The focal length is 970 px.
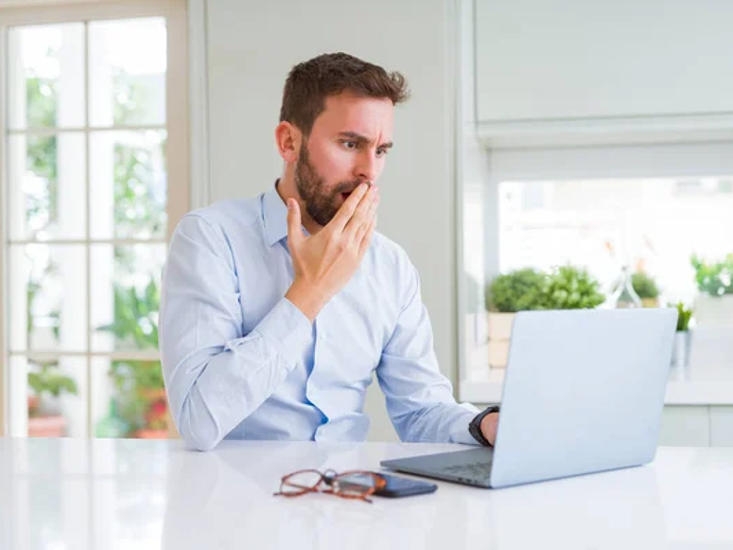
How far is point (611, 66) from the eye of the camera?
3073 millimetres

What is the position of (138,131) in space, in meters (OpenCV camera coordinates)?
(-0.81, -0.51, 3.45)

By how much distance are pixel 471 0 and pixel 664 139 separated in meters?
0.89

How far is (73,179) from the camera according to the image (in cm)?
352

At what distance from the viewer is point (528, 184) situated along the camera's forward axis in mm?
3673

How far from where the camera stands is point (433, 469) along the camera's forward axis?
1.38 m

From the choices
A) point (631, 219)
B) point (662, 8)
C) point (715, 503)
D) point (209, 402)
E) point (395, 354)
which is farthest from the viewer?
point (631, 219)

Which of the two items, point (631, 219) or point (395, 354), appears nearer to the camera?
point (395, 354)

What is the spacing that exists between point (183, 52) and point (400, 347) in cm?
173

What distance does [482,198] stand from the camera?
3.54 meters

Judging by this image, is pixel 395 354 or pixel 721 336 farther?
pixel 721 336

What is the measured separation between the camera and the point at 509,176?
12.0 feet

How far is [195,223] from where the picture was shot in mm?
1882

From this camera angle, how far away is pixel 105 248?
11.4 feet

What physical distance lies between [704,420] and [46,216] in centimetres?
235

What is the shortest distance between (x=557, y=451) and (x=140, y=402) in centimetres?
247

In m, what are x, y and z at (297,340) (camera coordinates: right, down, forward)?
(-0.12, 0.11, 1.70)

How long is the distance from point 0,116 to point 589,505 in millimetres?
2912

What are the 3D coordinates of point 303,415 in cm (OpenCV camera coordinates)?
(-12, 28, 193)

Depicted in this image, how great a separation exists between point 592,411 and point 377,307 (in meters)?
0.73

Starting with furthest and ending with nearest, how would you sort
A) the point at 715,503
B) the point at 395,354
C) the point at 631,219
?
the point at 631,219
the point at 395,354
the point at 715,503

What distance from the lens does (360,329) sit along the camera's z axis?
2.01m

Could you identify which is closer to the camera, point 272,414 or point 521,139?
point 272,414
